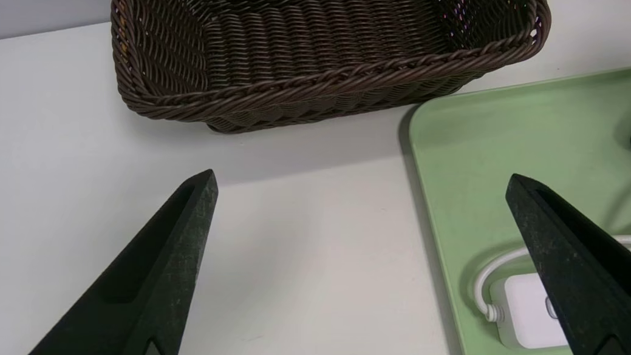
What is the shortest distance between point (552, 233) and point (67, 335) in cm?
10.5

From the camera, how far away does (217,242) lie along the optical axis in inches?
12.80

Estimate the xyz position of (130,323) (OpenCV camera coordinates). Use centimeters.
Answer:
(-3.2, 2.5, 6.8)

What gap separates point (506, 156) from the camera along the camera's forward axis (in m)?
0.33

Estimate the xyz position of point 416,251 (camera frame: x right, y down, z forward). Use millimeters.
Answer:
(81, 59, 305)

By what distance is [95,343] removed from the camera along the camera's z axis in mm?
64

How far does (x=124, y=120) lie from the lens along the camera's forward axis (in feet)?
1.25

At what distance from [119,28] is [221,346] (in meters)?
0.24

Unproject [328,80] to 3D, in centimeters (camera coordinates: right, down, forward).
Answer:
(0.9, -6.3, 25.7)

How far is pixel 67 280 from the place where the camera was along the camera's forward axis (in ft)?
1.07

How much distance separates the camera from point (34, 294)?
323 mm

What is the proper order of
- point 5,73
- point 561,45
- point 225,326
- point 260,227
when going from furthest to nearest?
point 5,73
point 561,45
point 260,227
point 225,326

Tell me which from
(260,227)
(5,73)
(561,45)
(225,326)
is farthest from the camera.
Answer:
(5,73)

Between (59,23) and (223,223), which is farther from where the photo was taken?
(59,23)

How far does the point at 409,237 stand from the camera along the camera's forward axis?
31.0cm

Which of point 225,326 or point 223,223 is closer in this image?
point 225,326

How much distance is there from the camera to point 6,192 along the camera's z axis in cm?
36.4

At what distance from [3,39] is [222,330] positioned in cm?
40.2

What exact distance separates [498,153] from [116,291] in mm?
322

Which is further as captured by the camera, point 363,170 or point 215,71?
point 215,71

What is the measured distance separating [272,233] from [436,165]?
0.15 metres

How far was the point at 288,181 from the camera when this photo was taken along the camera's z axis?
34.0 cm

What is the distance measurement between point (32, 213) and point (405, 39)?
1.232 feet
